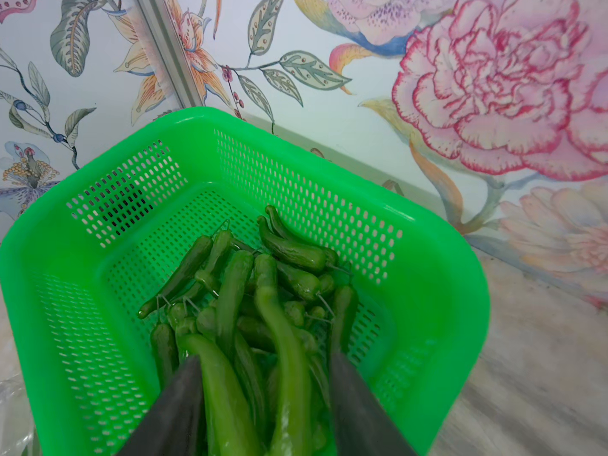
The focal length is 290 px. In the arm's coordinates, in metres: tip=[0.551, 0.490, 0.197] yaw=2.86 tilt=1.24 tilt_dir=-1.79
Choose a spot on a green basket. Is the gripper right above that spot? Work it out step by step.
Green basket: pixel (99, 242)
Going straight down, the gripper lands at: (288, 421)
Offset right in the picture ~ -0.226 m
Offset up in the picture ~ 0.184 m
Picture right, in the arm's axes = (cos(yaw), sin(yaw)) = (cos(2.86), sin(2.86)) = (-0.961, 0.278)
Picture up, in the arm's axes = (-sin(yaw), cos(yaw)) = (-0.278, -0.961)
Move = offset right * picture right + offset up * picture up = -0.226 * (-0.961, 0.278) + 0.184 * (-0.278, -0.961) = (0.166, -0.240) m
New position = tip + move = (0.551, 0.490) + (0.166, -0.240) = (0.717, 0.250) m
Distance to move = sqrt(0.166**2 + (-0.240)**2) = 0.292 m
Lined up (within 0.02 m)? 0.292 >= 0.02, so no
